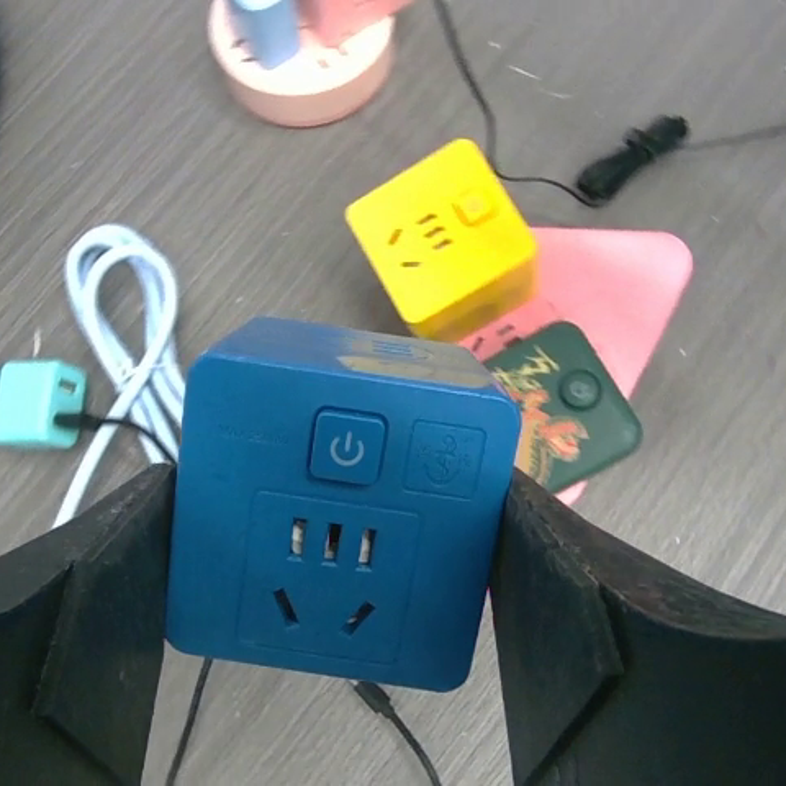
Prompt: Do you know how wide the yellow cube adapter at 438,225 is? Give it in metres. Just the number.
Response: 0.06

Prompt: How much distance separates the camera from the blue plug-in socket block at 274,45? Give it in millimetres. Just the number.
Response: 364

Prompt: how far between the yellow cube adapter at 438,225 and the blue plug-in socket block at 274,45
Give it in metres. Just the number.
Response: 0.16

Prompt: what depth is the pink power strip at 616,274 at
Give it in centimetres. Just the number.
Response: 32

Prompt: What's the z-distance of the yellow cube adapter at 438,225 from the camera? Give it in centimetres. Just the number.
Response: 28

